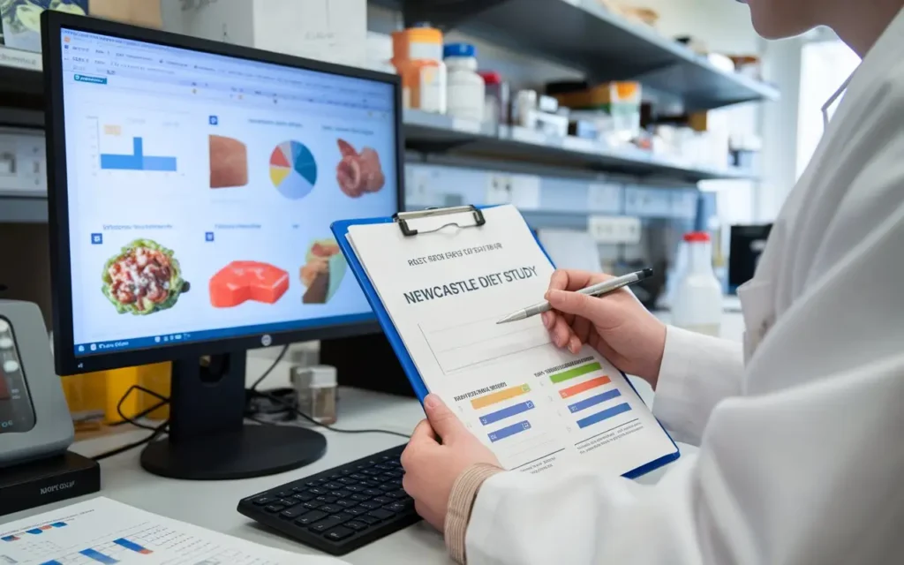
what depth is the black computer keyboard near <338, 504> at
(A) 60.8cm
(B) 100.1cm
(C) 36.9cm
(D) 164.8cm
B

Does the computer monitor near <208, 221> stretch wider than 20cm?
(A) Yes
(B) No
A

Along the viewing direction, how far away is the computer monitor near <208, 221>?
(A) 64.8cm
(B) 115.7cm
B

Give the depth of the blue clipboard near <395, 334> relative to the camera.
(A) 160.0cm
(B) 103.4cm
B

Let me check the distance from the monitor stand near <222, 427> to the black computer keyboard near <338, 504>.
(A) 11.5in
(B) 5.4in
A

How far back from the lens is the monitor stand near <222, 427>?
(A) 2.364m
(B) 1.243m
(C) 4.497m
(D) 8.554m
B

